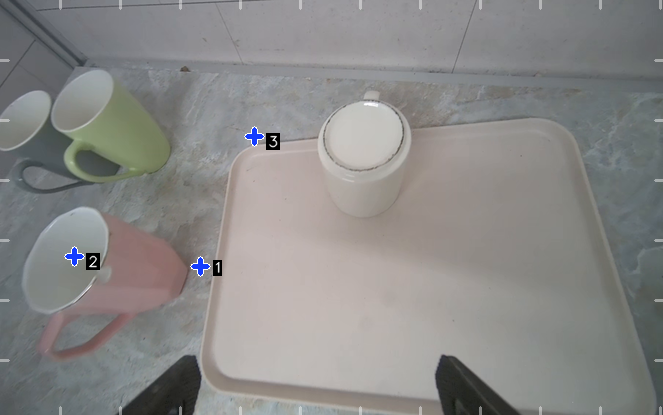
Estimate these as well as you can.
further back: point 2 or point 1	Point 1
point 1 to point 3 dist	7 inches
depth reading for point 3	15 inches
